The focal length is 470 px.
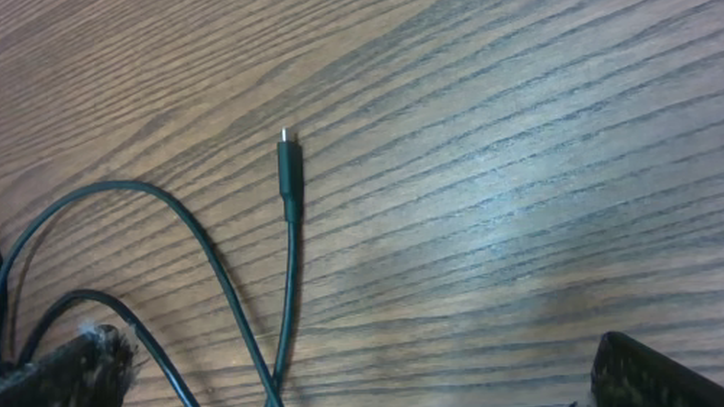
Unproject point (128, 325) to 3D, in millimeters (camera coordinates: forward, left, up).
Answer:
(236, 116, -60)

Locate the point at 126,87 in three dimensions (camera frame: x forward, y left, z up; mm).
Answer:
(250, 126, 62)

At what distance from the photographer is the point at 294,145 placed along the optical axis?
206mm

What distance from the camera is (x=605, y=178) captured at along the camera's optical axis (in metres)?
0.17

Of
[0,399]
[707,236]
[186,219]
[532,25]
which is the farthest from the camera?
[186,219]

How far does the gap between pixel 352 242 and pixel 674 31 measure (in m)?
0.14

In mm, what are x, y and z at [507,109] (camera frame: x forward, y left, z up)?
(178, -56, 36)

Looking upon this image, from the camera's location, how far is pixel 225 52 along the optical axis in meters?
0.23

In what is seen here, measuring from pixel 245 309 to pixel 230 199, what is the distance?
51 mm

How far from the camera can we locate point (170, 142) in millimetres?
236

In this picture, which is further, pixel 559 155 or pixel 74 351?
pixel 559 155

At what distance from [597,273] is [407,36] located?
11.8 cm

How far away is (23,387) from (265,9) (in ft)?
0.64

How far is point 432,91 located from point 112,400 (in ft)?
0.49

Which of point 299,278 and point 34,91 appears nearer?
point 299,278

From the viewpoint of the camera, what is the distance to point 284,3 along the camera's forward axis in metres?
0.22

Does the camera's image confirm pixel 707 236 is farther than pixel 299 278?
No

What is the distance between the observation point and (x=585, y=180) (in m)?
0.17

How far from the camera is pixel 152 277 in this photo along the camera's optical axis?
0.766 feet

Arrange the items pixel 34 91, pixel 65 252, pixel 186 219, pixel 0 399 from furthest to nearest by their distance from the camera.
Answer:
pixel 34 91, pixel 65 252, pixel 186 219, pixel 0 399

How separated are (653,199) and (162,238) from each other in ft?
0.70

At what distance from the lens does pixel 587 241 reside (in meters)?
0.17

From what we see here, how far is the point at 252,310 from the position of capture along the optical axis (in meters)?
0.21
